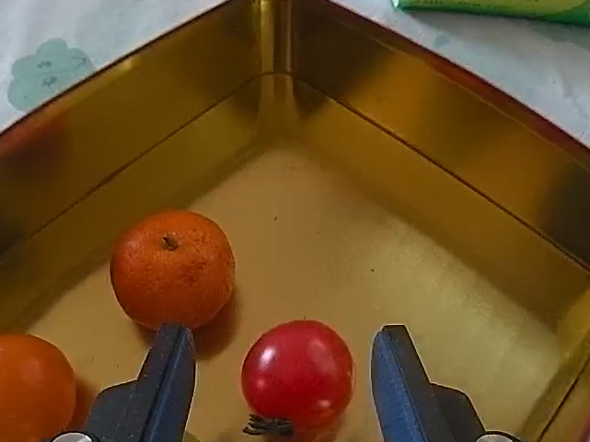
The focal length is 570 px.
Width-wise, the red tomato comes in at 2.9 centimetres.
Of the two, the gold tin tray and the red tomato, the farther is the gold tin tray.
